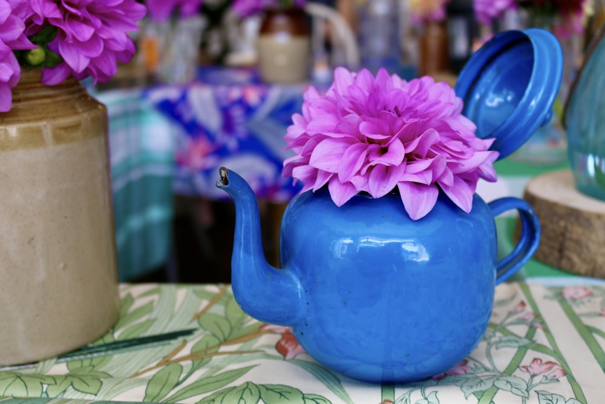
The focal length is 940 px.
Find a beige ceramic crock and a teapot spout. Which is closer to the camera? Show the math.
Beige ceramic crock: at (284, 46), depth ~ 181.5 cm
Teapot spout: at (253, 264), depth ~ 64.7 cm
Depths: 64.7 < 181.5
Closer to the camera: teapot spout
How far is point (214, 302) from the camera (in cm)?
83.2
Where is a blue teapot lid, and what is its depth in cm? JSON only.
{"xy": [512, 86], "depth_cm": 72.6}
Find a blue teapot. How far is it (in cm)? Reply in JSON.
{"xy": [395, 257], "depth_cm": 61.7}
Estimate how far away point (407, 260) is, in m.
0.62
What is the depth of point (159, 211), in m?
1.78
